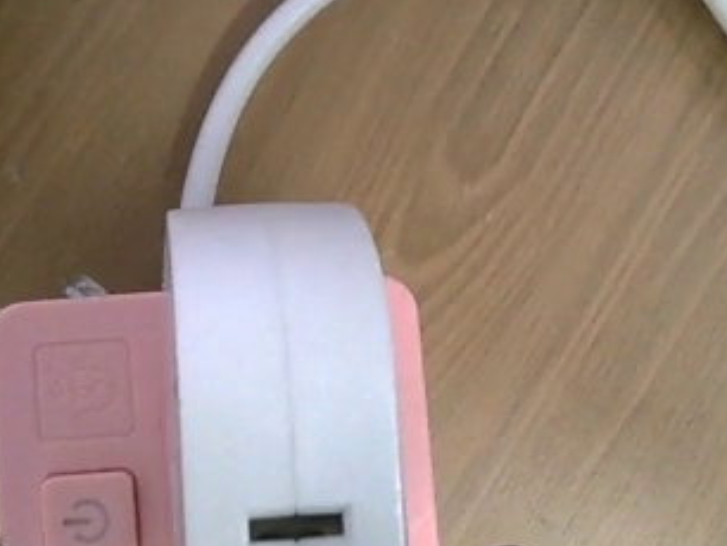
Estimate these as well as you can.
Which one's further back, the spot at pixel (661, 248) or the spot at pixel (336, 535)? Return JSON.
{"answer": "spot at pixel (661, 248)"}
Which is the more faraway one, the spot at pixel (305, 445) or the spot at pixel (127, 167)? Return JSON.
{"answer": "spot at pixel (127, 167)"}
Kindly provide the distance between the spot at pixel (127, 167) and the spot at pixel (336, 535). Report lengths in cm. Return JSON.
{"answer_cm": 14.5}
The spot at pixel (642, 445) is how far from the camera, in cm? Return JSON.
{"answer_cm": 22.4}
Give the depth of the spot at pixel (469, 354) relative to the camera. Report lengths in cm. Return JSON.
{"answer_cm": 22.1}
depth from camera for the spot at pixel (96, 39)
Report lengths in cm. Return JSON.
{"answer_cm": 21.5}
